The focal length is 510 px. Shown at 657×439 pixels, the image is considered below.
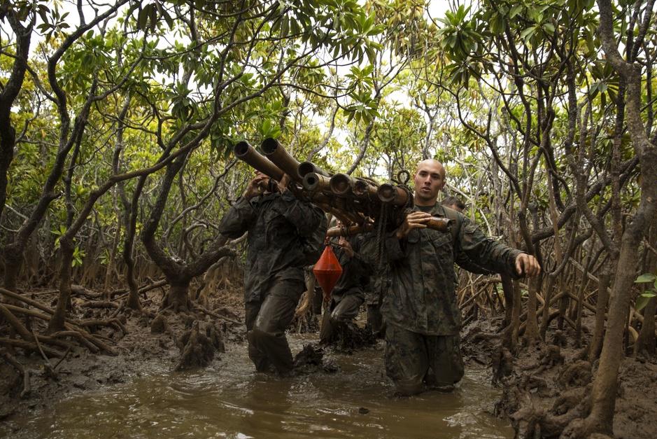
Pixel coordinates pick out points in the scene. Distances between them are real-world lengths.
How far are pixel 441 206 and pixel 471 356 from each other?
2371 mm

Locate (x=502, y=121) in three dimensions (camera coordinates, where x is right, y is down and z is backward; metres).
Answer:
(3.31, -1.87, -9.76)

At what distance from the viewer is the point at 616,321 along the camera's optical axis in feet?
7.44

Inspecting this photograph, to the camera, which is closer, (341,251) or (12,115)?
(341,251)

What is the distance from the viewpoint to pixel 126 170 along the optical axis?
38.7 ft

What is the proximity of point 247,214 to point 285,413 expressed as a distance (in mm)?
1973

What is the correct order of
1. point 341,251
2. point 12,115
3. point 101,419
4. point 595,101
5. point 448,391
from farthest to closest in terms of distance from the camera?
point 12,115 → point 595,101 → point 341,251 → point 448,391 → point 101,419

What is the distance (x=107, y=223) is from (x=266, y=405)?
34.6 ft

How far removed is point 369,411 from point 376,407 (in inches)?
5.4

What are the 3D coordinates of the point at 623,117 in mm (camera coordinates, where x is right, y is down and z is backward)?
(1705, -591, -2971)

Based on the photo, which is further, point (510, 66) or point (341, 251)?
point (341, 251)

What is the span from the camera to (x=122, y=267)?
13653mm

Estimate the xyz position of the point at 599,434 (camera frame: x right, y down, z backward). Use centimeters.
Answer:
(117, 93, -222)

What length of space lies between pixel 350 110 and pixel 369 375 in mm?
2723

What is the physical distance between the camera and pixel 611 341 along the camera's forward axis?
2.29 m

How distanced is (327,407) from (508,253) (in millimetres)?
1708

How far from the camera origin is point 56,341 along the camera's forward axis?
4260 mm

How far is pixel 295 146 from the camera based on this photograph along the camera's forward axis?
11.4 metres

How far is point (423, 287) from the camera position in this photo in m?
3.92

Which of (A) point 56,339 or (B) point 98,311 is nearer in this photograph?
(A) point 56,339

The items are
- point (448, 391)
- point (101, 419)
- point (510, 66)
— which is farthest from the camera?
point (510, 66)

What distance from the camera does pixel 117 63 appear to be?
5836mm

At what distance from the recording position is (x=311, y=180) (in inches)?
121
